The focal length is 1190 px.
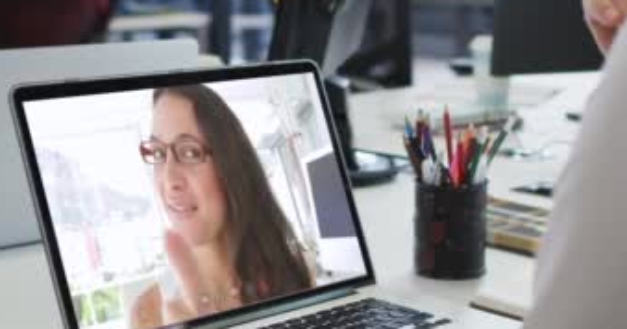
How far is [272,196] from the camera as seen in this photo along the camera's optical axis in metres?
1.23

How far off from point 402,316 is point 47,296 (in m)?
0.39

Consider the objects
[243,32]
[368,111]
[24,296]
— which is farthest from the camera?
[243,32]

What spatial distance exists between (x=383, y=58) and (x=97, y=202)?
220cm

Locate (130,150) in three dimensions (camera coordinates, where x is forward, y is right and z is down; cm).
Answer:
(117, -18, -1)

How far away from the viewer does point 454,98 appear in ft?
8.05

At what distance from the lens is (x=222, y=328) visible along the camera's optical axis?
3.77ft

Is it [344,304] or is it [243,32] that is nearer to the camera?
[344,304]

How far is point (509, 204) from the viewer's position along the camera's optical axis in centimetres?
161

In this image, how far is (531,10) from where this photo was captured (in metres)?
1.99

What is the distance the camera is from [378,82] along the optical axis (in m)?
3.24

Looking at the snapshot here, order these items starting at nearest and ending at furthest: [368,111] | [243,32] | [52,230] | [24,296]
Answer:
[52,230] < [24,296] < [368,111] < [243,32]

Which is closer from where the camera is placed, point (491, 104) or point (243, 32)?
point (491, 104)

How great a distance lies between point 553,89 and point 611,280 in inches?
81.5

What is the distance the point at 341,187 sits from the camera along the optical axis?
131cm

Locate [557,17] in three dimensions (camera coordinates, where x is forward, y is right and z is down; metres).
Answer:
(1.99, 0.41, -0.25)

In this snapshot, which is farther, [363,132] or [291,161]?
[363,132]

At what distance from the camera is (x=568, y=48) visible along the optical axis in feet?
6.58

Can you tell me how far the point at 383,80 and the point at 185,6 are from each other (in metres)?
2.94

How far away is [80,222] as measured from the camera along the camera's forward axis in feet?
3.68

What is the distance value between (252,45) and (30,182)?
18.2ft

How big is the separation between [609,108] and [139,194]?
2.06 feet

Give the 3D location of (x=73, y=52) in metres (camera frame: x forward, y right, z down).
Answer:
(1.42, -0.28, -0.13)
